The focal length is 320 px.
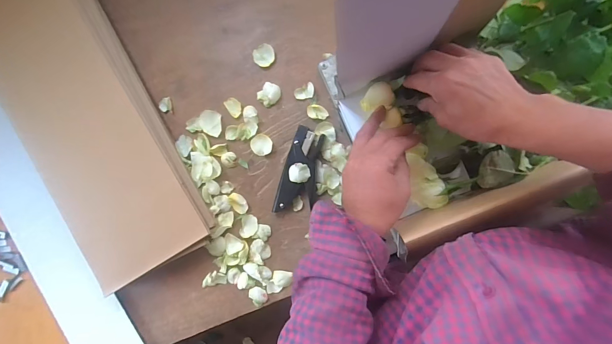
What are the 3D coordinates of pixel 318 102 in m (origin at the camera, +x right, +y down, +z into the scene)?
(0.021, -0.118, 0.544)

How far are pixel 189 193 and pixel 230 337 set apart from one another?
0.95 m

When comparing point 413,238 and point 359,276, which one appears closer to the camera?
point 359,276

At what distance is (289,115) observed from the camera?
0.55 meters

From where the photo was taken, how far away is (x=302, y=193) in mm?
540

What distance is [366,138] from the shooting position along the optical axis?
376mm

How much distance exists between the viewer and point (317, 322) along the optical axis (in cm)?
31.5

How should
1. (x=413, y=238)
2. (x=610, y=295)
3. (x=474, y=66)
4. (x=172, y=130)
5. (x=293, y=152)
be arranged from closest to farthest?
(x=610, y=295)
(x=474, y=66)
(x=413, y=238)
(x=293, y=152)
(x=172, y=130)

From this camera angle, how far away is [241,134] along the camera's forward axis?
0.55 m

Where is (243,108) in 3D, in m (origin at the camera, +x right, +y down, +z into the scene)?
(-0.109, -0.110, 0.554)

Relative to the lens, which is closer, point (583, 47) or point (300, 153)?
point (583, 47)

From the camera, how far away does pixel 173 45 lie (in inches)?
22.45

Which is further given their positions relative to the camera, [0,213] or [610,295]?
[0,213]

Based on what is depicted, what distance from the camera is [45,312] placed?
0.61 meters

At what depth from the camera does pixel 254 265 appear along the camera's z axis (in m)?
0.55

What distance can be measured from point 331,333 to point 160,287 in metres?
0.39

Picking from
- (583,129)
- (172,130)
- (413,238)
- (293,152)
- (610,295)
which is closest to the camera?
(610,295)

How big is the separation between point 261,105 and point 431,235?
0.35m

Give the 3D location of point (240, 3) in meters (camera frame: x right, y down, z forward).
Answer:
(-0.115, -0.297, 0.563)

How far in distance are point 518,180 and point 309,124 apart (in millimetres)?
310

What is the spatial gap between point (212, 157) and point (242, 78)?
14.8 cm

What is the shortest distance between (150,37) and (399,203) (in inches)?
20.63

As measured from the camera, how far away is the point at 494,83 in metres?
0.32
